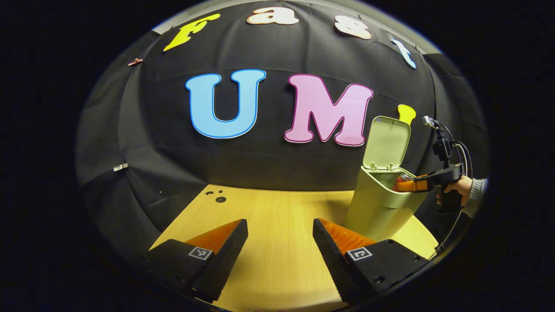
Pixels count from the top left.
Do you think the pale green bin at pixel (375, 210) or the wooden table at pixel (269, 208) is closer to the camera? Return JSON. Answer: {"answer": "pale green bin"}
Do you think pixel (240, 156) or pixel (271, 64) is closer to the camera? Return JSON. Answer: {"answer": "pixel (271, 64)"}
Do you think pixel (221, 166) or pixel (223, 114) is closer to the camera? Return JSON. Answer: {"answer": "pixel (223, 114)"}
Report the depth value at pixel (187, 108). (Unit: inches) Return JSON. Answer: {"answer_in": 17.5}
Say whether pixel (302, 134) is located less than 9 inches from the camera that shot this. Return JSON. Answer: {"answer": false}
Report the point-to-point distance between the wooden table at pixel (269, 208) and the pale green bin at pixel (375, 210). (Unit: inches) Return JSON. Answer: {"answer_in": 16.6}
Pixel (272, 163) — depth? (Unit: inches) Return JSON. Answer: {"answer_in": 23.1}
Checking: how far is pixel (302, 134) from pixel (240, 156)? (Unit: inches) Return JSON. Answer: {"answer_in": 10.9}
